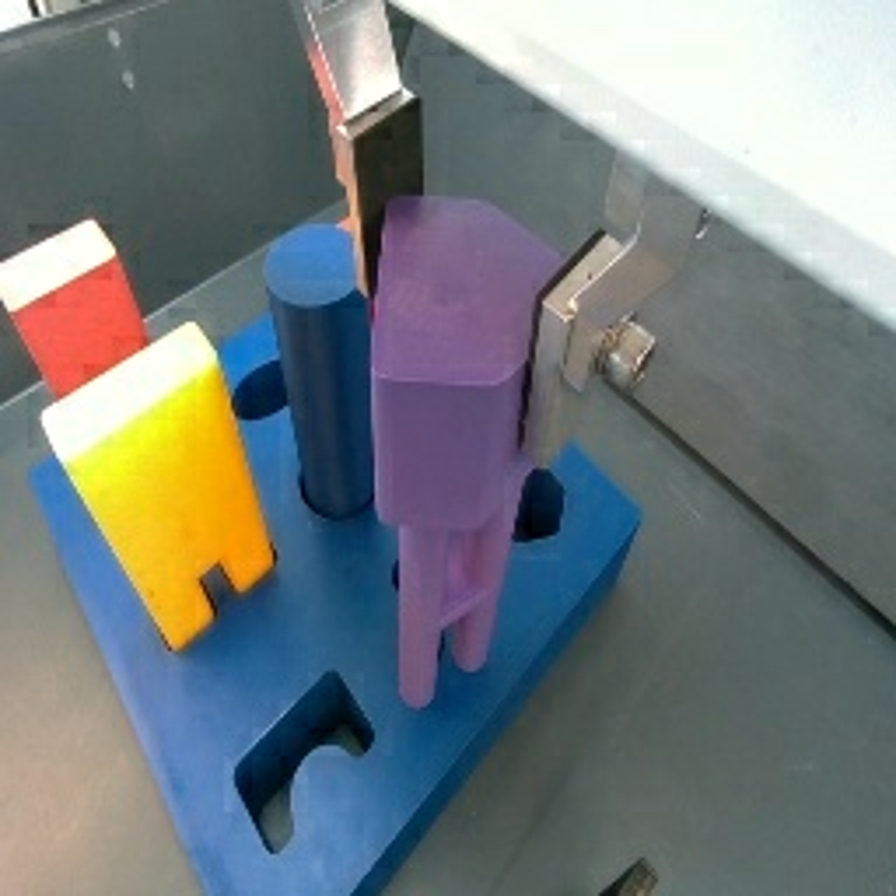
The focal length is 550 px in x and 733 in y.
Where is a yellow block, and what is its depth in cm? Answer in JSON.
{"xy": [152, 446], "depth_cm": 18.2}
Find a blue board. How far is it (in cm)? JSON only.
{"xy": [285, 670], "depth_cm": 23.6}
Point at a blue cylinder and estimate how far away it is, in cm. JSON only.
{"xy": [323, 323], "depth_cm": 20.5}
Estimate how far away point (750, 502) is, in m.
0.344
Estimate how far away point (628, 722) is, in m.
0.279
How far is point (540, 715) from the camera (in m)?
0.280
